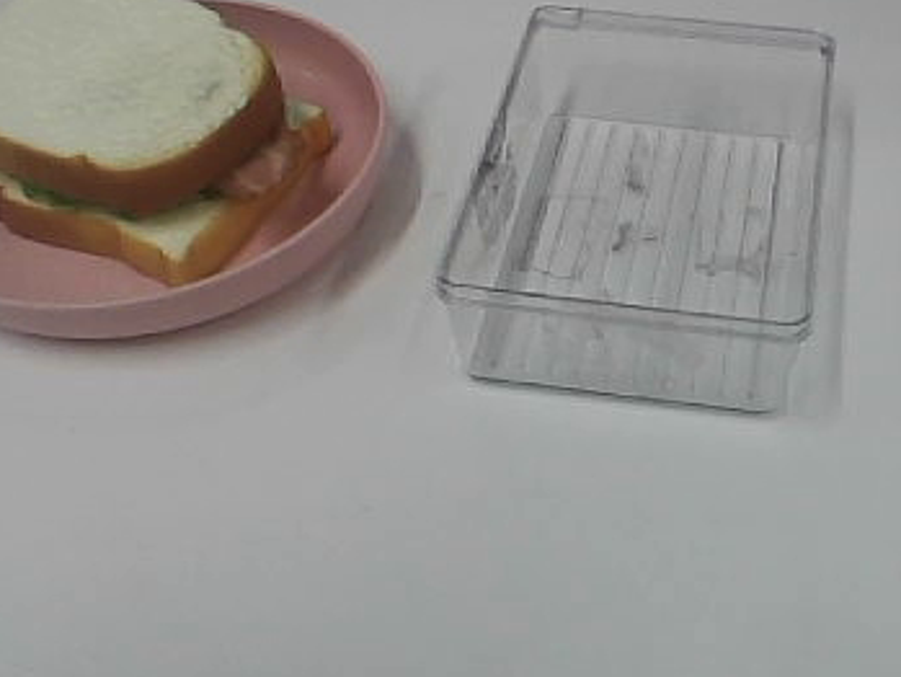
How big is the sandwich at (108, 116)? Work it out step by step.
Real size ≈ 14.7 cm
Edge pixels: (0, 8), (240, 248)
Size in pixels = √((240 − 0)² + (248 − 8)²) = 339 px
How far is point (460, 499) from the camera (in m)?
0.448
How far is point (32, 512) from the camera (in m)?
0.441
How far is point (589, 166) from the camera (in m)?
0.568
